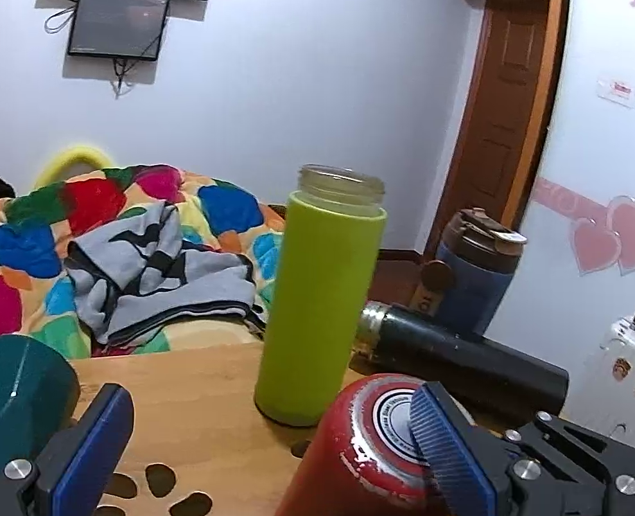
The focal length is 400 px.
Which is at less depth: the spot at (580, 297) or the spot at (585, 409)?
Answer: The spot at (585, 409).
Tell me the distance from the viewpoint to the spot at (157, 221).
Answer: 0.71 metres.
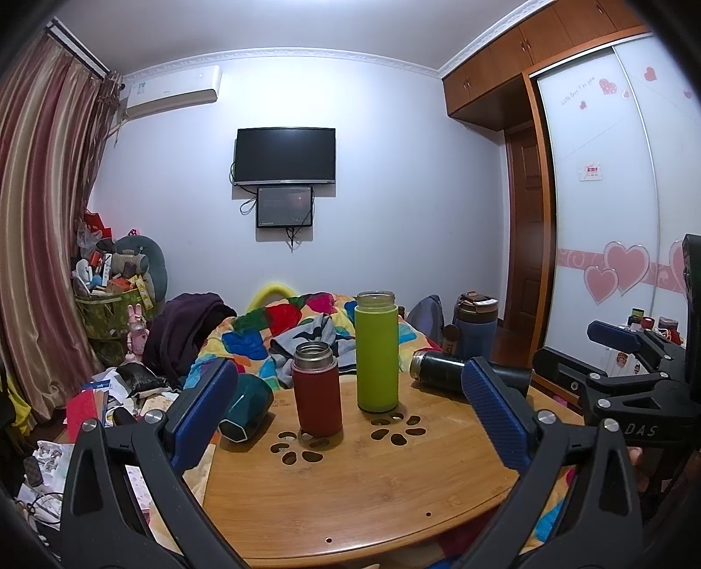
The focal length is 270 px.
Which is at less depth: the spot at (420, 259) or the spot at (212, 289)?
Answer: The spot at (212, 289).
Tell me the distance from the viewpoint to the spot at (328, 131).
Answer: 1.83 metres.
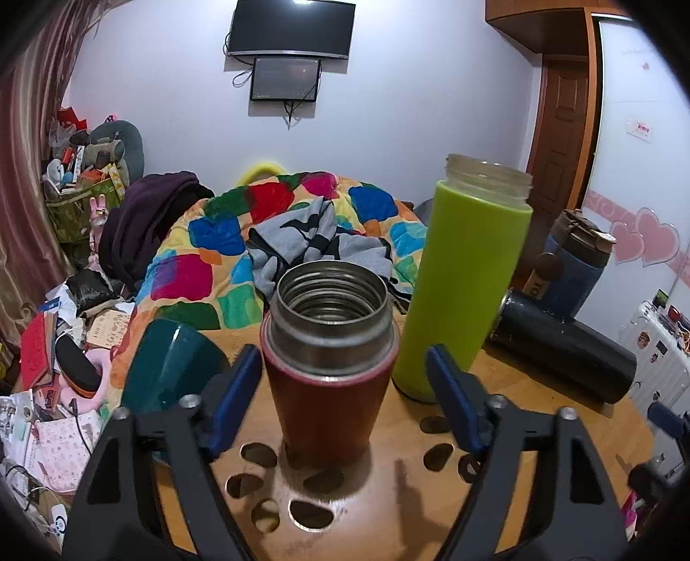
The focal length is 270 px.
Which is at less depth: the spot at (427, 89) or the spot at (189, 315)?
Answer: The spot at (189, 315).
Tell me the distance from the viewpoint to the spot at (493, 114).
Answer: 1.66 metres.
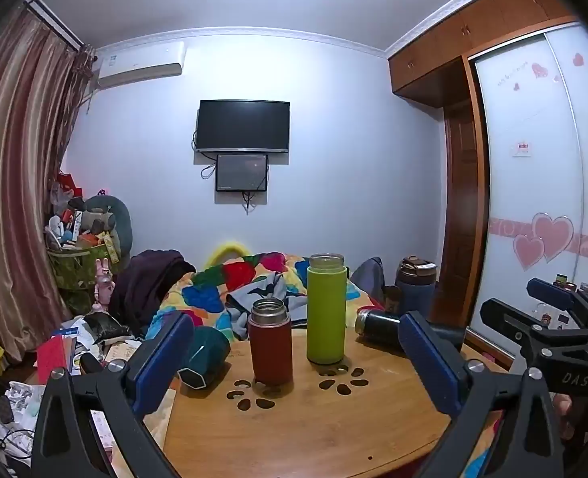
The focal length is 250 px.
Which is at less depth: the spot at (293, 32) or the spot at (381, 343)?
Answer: The spot at (381, 343).
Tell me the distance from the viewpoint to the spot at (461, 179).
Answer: 2.13 metres.
